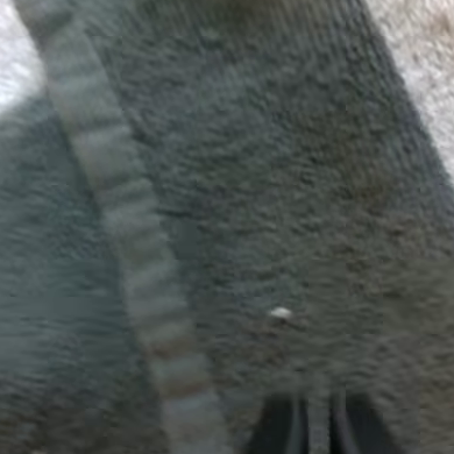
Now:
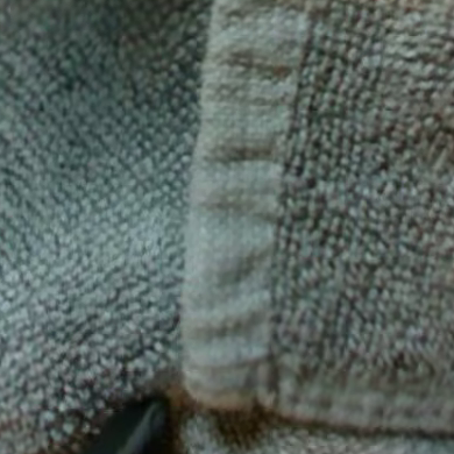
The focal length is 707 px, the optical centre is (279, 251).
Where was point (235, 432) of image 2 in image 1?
out of view
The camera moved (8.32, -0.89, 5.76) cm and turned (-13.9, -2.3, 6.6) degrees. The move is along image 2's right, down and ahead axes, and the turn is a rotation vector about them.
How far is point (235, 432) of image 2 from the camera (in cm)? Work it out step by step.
Match in image 1: out of view, so can't triangulate
Depth by eye ≈ 15.4 cm
